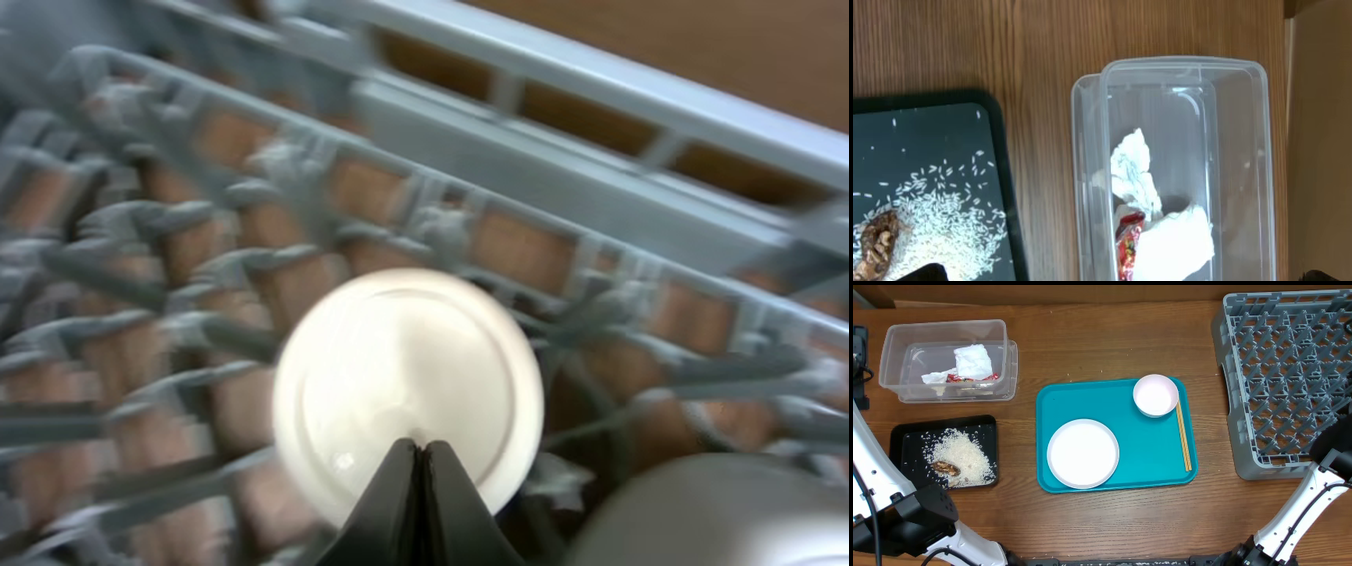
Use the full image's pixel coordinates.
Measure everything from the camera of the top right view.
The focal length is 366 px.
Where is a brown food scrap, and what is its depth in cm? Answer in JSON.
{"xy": [875, 247], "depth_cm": 31.6}
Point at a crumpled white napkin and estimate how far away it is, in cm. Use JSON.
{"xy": [1175, 247], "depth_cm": 41.7}
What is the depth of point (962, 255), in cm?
36.3
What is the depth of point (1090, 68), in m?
0.414
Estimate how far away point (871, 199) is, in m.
0.330
